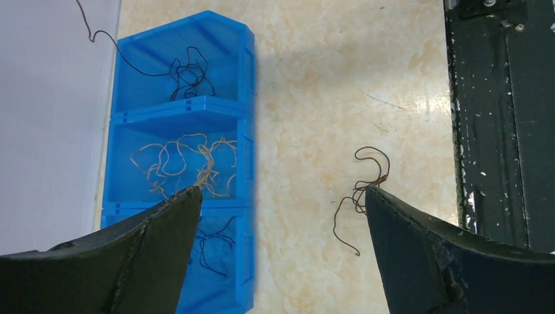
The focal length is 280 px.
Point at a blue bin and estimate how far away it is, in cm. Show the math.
Position in the image: (220, 38)
Endpoints: (115, 68), (254, 56)
Apparent size = sqrt((254 - 115)^2 + (68 - 56)^2) = 140 px
Physical size: about 25.0 cm
Depth = focal length * physical size / apparent size = 280 * 25.0 / 140 = 50.0 cm
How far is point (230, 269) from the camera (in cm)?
47.5
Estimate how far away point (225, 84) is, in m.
0.540
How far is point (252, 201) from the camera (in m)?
0.455
